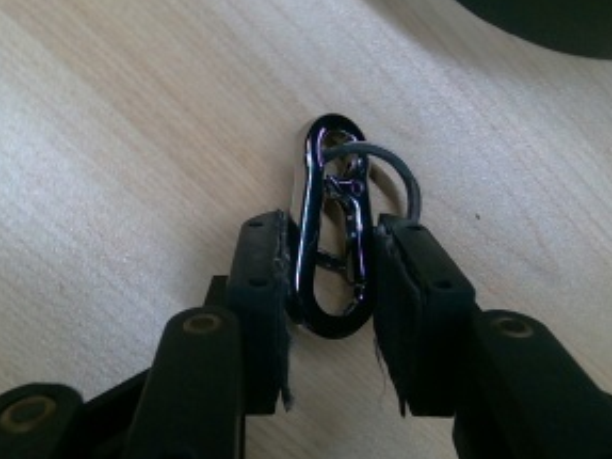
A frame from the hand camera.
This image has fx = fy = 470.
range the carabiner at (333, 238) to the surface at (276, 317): 2.9 cm.
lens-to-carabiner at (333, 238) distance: 9.6 cm.
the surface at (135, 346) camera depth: 10.6 cm.
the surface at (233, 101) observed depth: 10.6 cm.
